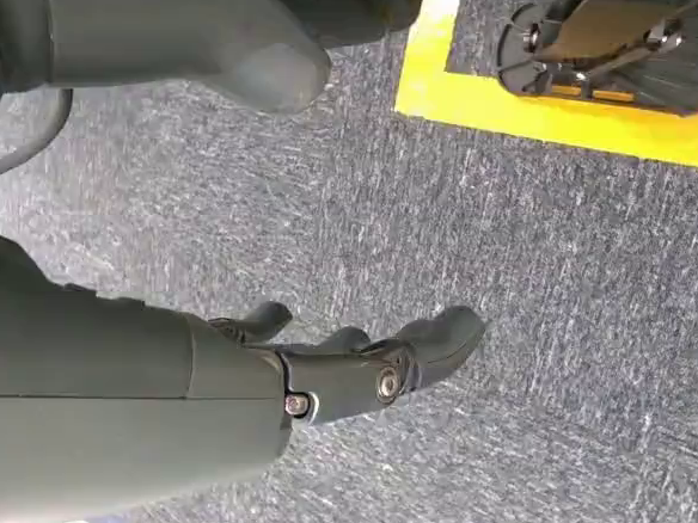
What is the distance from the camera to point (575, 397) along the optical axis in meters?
0.625

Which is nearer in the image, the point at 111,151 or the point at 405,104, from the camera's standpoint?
the point at 405,104

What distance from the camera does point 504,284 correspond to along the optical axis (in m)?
0.657

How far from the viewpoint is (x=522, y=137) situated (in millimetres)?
616

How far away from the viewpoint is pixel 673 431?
566mm

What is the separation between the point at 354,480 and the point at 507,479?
275 millimetres

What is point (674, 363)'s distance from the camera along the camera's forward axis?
21.86 inches

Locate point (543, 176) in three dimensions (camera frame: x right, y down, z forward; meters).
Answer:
(0.228, -0.101, 0.609)

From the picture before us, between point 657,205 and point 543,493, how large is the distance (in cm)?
38.6

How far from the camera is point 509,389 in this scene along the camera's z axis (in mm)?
674

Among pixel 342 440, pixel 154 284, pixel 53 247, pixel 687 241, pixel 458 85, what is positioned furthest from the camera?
pixel 53 247

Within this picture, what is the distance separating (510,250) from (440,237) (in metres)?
0.097

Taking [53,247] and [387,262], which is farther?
[53,247]

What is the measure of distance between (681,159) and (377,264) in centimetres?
40.2

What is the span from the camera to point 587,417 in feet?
2.033

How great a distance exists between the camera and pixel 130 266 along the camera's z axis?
1.198 metres

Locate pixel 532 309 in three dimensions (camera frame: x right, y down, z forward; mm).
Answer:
(226, 60, 641)

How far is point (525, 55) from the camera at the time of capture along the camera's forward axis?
585 mm

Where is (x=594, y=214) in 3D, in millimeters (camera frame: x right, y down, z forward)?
(275, -53, 581)

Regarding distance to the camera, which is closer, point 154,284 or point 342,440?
point 342,440

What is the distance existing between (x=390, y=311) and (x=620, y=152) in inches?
14.54

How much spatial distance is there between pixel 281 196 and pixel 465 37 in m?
0.385

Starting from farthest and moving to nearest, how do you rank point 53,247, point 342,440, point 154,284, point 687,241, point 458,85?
1. point 53,247
2. point 154,284
3. point 342,440
4. point 458,85
5. point 687,241
